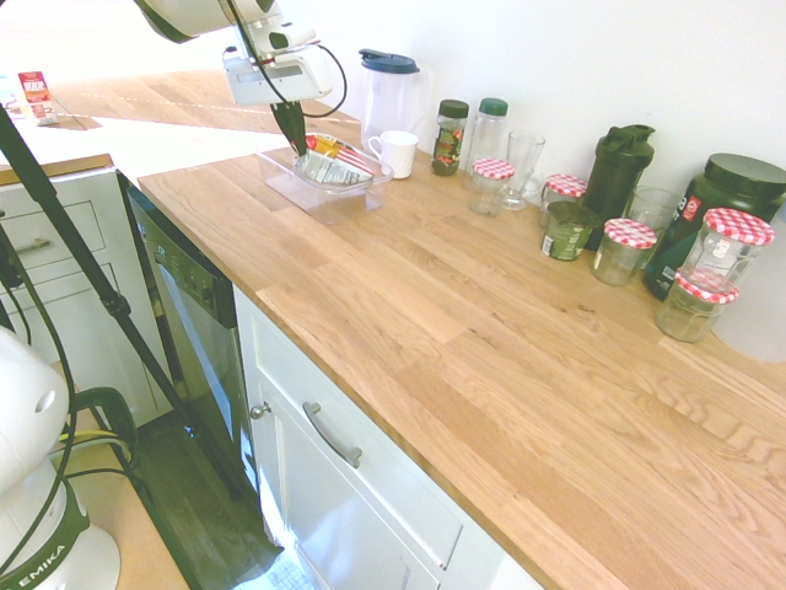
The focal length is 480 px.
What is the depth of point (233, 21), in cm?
65.5
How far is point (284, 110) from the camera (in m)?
0.817
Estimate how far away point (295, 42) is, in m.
0.708
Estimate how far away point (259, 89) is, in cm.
80.5
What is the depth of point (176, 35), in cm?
65.3
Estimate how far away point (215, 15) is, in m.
0.635
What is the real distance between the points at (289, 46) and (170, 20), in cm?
16.3
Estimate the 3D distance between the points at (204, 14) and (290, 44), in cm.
12.6
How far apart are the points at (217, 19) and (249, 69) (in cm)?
15.1
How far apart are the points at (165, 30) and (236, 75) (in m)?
0.177
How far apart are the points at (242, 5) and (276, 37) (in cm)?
8.9
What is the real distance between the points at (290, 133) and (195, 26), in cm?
22.8
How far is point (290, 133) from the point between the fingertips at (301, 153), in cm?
4.2
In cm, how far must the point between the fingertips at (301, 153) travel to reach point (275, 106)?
9.0
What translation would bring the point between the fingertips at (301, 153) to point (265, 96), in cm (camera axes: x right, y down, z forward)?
-4.8, -7.7, -6.3
